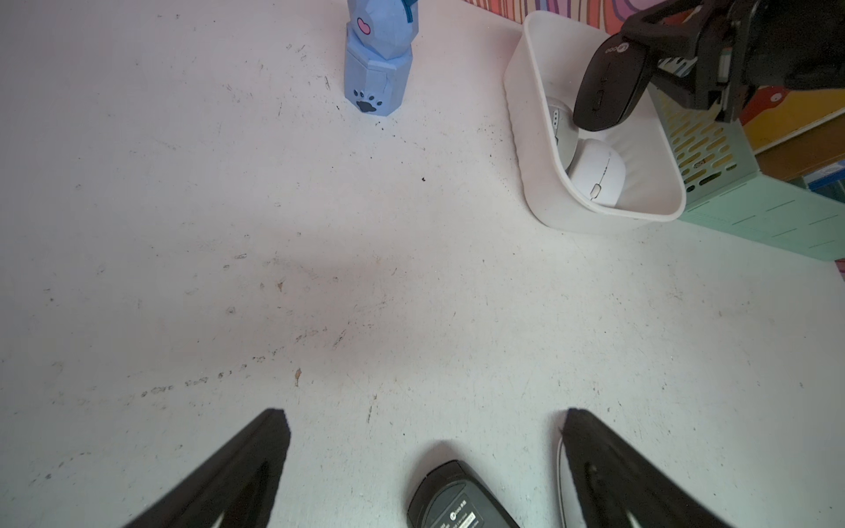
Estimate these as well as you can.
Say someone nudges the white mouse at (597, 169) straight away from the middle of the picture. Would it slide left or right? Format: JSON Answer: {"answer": "right"}
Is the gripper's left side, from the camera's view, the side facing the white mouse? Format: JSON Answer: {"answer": "no"}
